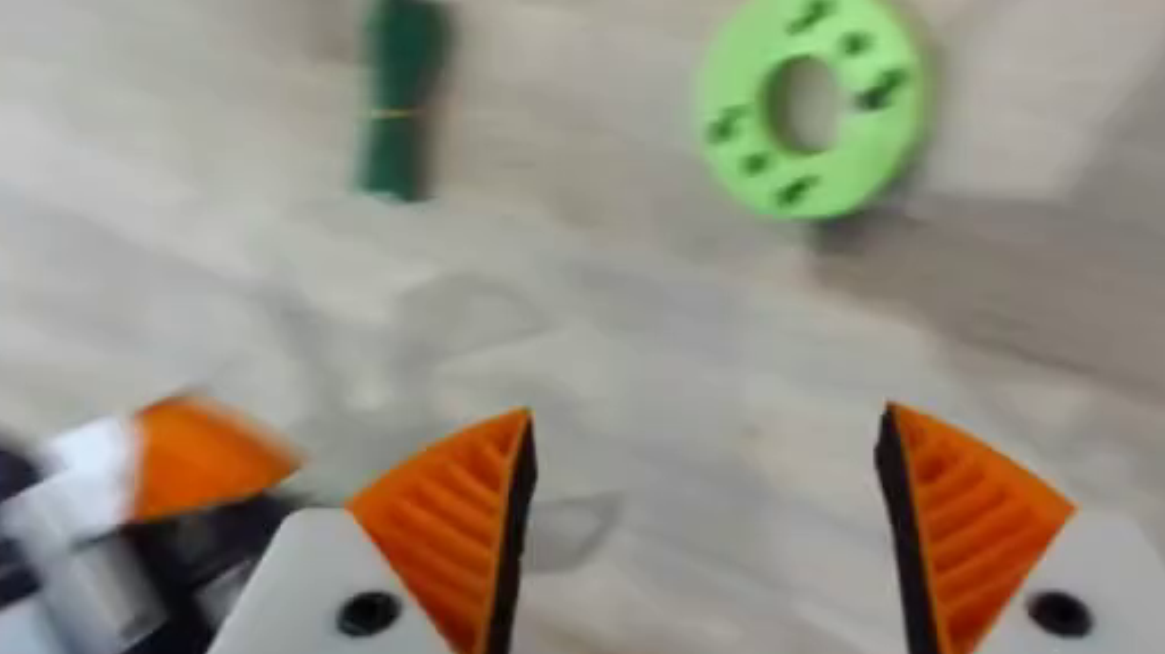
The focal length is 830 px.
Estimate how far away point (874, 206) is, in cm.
34.5
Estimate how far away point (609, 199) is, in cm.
39.2
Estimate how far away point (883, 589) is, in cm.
41.2
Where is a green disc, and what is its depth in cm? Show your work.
Pixel: (842, 30)
Endpoints: (698, 107), (933, 107)
Size in pixels = 933 − 698 = 235 px
Physical size ≈ 9.1 cm
Distance from the camera = focal length × physical size / size in pixels = 830 × 9.1 / 235 = 32.1 cm
